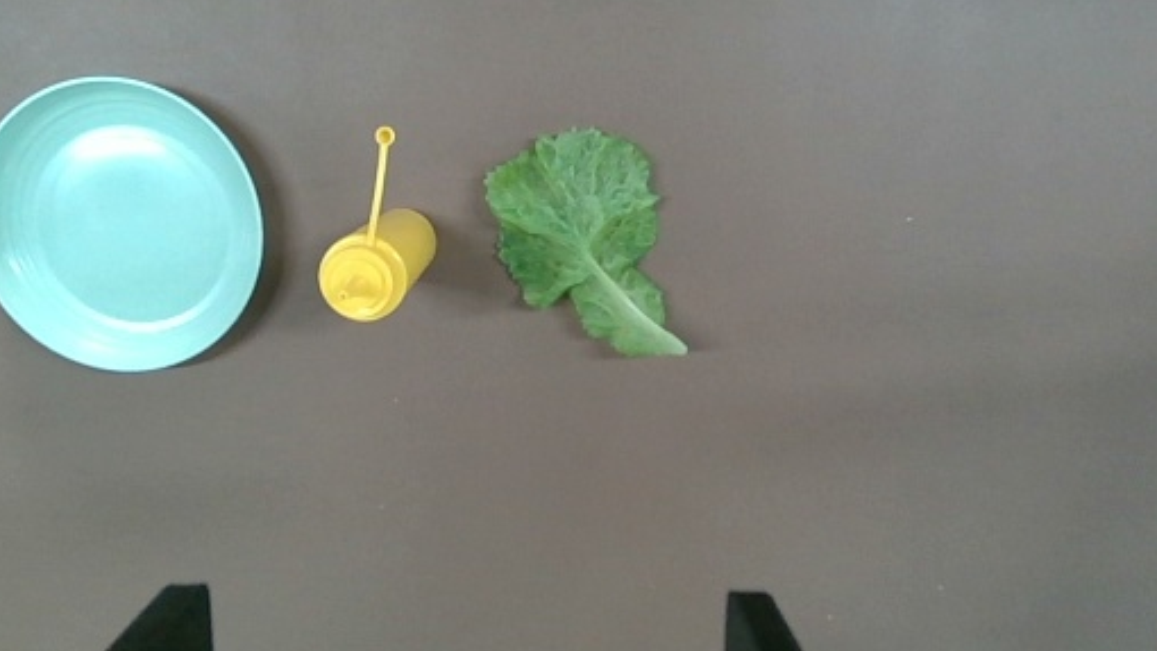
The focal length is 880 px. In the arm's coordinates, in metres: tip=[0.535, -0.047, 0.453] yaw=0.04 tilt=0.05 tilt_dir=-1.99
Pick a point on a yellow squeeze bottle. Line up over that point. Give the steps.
Yellow squeeze bottle: at (375, 264)
Going straight down, the gripper lands at: (526, 273)
Error right in the picture ≈ -0.076 m
Error up in the picture ≈ 0.026 m
Picture right, in the arm's axes = (cos(yaw), sin(yaw)) = (cos(0.04), sin(0.04)) = (0.999, 0.040)
Picture up, in the arm's axes = (-sin(yaw), cos(yaw)) = (-0.040, 0.999)
Move = error right · picture right + error up · picture up = -0.076 · (0.999, 0.040) + 0.026 · (-0.040, 0.999) = (-0.077, 0.023) m
Goal = tip + move = (0.535, -0.047) + (-0.077, 0.023) = (0.458, -0.024) m
Length of the move = √((-0.077)² + 0.023²) = 0.080 m
Already lined up (within 0.02 m)? 0.080 ≥ 0.02, so no
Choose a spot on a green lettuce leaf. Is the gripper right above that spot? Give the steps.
Green lettuce leaf: at (570, 203)
Going straight down, the gripper lands at: (526, 273)
Error right in the picture ≈ 0.030 m
Error up in the picture ≈ 0.049 m
Picture right, in the arm's axes = (cos(yaw), sin(yaw)) = (cos(0.04), sin(0.04)) = (0.999, 0.040)
Picture up, in the arm's axes = (-sin(yaw), cos(yaw)) = (-0.040, 0.999)
Move = error right · picture right + error up · picture up = 0.030 · (0.999, 0.040) + 0.049 · (-0.040, 0.999) = (0.028, 0.050) m
Goal = tip + move = (0.535, -0.047) + (0.028, 0.050) = (0.563, 0.003) m
Length of the move = √(0.028² + 0.050²) = 0.057 m
Lined up (within 0.02 m)? 0.057 ≥ 0.02, so no
